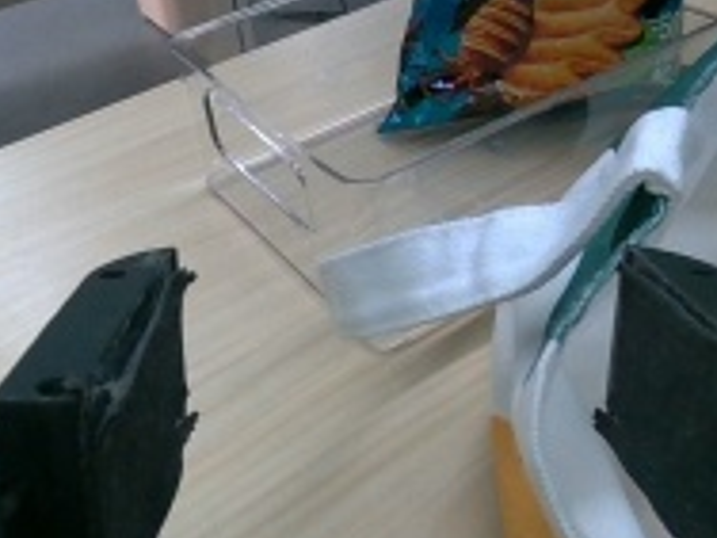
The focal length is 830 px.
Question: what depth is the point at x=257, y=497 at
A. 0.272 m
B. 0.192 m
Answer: A.

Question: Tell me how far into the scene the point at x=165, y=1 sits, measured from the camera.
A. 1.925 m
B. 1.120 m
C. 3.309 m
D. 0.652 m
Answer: A.

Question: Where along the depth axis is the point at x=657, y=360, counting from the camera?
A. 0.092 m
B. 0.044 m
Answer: A.

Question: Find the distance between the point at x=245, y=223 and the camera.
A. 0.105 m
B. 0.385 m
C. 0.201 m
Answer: B.

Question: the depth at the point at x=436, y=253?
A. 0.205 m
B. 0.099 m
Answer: A.

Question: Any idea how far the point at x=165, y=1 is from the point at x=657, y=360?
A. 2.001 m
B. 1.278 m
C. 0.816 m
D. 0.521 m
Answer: A.

